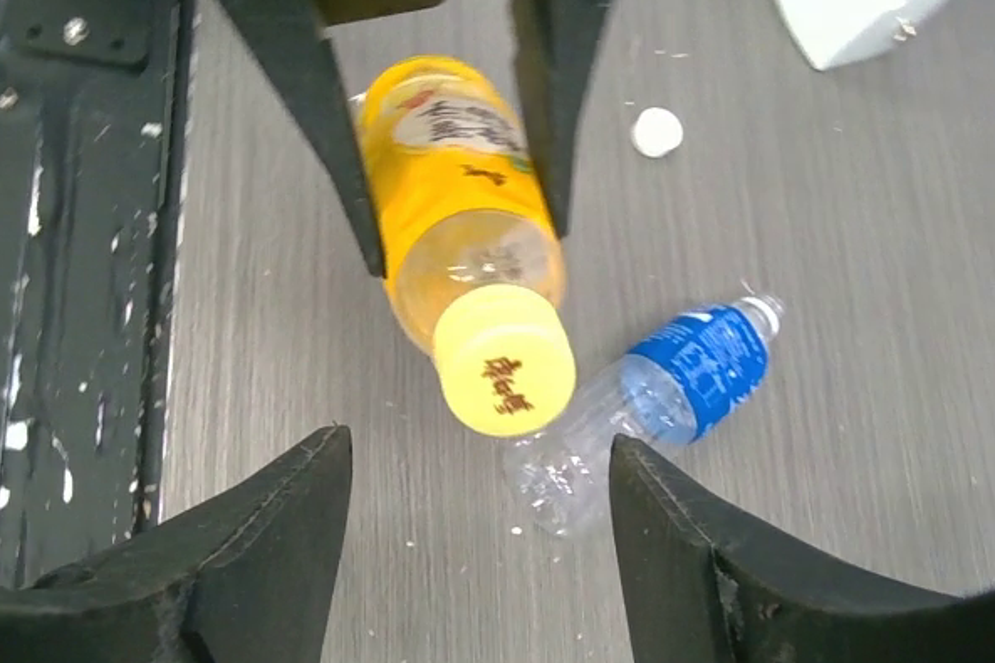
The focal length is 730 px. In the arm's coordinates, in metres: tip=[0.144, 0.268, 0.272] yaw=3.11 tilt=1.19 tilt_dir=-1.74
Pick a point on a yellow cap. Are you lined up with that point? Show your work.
Yellow cap: pixel (504, 358)
Going straight down, the gripper lands at: (327, 524)
Gap right in the image ~ 0.005 m
Gap up in the image ~ 0.019 m
Image right, in the arm's axes = (cos(yaw), sin(yaw)) = (cos(3.11), sin(3.11)) = (-1.000, 0.032)
Image up, in the arm's axes = (-sin(yaw), cos(yaw)) = (-0.032, -1.000)
Move = gap right * image right + gap up * image up = 0.005 * (-1.000, 0.032) + 0.019 * (-0.032, -1.000) = (-0.006, -0.019) m
Goal = tip + move = (0.144, 0.268) + (-0.006, -0.019) = (0.138, 0.249) m
Distance to move = sqrt((-0.006)**2 + (-0.019)**2) = 0.01992 m
Lined up (within 0.02 m)? 0.01992 < 0.02, so yes
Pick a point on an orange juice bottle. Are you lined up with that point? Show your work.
Orange juice bottle: pixel (448, 224)
Going straight down, the gripper lands at: (327, 524)
Gap right in the image ~ -0.001 m
Gap up in the image ~ 0.062 m
Image right, in the arm's axes = (cos(yaw), sin(yaw)) = (cos(3.11), sin(3.11)) = (-1.000, 0.032)
Image up, in the arm's axes = (-sin(yaw), cos(yaw)) = (-0.032, -1.000)
Move = gap right * image right + gap up * image up = -0.001 * (-1.000, 0.032) + 0.062 * (-0.032, -1.000) = (-0.001, -0.062) m
Goal = tip + move = (0.144, 0.268) + (-0.001, -0.062) = (0.143, 0.206) m
Distance to move = sqrt((-0.001)**2 + (-0.062)**2) = 0.062 m
Lined up (within 0.02 m)? 0.062 >= 0.02, so no
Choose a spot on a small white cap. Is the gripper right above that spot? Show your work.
Small white cap: pixel (656, 135)
Going straight down, the gripper lands at: (327, 524)
Gap right in the image ~ 0.204 m
Gap up in the image ~ 0.268 m
Image right, in the arm's axes = (cos(yaw), sin(yaw)) = (cos(3.11), sin(3.11)) = (-1.000, 0.032)
Image up, in the arm's axes = (-sin(yaw), cos(yaw)) = (-0.032, -1.000)
Move = gap right * image right + gap up * image up = 0.204 * (-1.000, 0.032) + 0.268 * (-0.032, -1.000) = (-0.213, -0.261) m
Goal = tip + move = (0.144, 0.268) + (-0.213, -0.261) = (-0.069, 0.007) m
Distance to move = sqrt((-0.213)**2 + (-0.261)**2) = 0.337 m
Lined up (within 0.02 m)? 0.337 >= 0.02, so no
